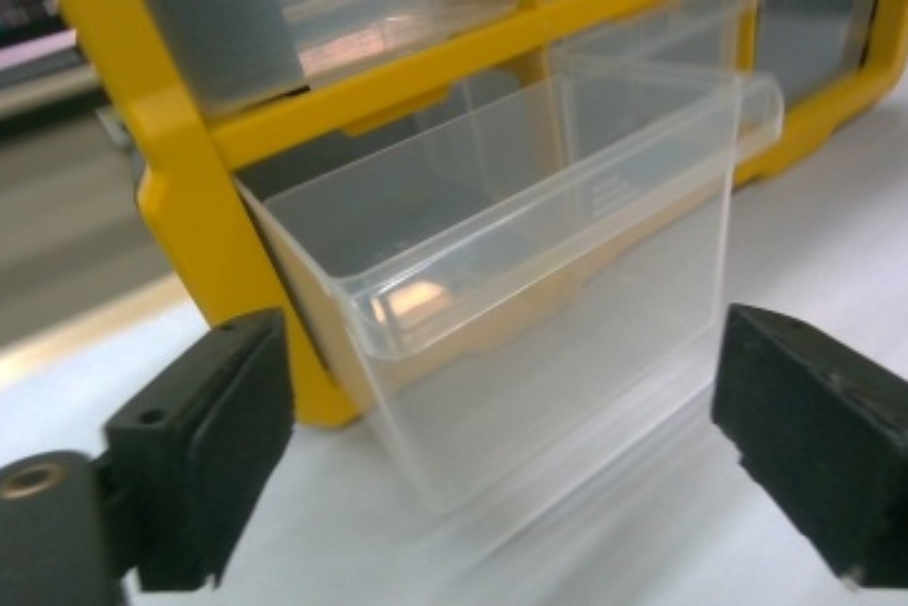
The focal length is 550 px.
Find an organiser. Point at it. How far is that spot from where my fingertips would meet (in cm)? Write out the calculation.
Where the fingertips would meet: at (499, 334), depth ≈ 11.2 cm
Organiser: at (498, 256), depth ≈ 10.5 cm
Ahead = object depth - fingertip depth = 10.5 - 11.2 = -0.7 cm
Right of the fingertips ≈ -0.1 cm
Down from the fingertips ≈ -1.5 cm
Straight-line distance = sqrt(ahead^2 + right^2 + down^2) = sqrt((-0.7)^2 + (-0.1)^2 + (-1.5)^2) = 1.7 cm
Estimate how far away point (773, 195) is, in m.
0.28
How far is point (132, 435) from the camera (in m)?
0.06
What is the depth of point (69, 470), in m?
0.06
